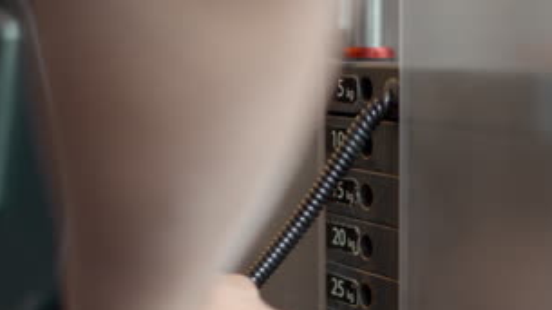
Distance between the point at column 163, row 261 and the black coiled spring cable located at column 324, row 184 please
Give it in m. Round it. 0.32 m
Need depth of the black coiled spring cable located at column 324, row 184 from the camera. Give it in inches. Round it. 37 in
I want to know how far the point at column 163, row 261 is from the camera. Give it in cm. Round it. 61 cm
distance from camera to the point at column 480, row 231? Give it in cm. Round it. 81 cm
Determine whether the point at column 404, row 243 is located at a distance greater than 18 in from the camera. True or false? True
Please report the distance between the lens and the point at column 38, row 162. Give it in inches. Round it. 24 in
